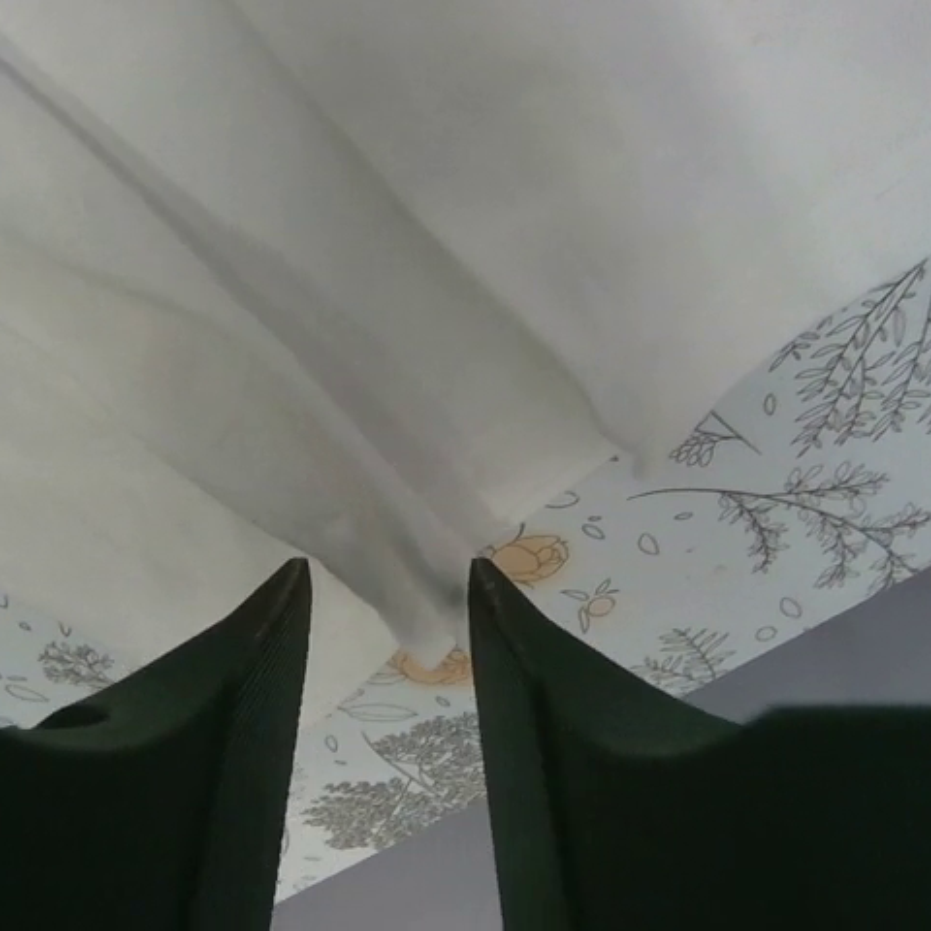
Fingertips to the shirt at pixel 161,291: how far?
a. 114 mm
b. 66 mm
b.
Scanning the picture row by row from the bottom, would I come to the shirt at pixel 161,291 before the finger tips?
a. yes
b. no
b.
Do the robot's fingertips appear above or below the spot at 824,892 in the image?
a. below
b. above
b.
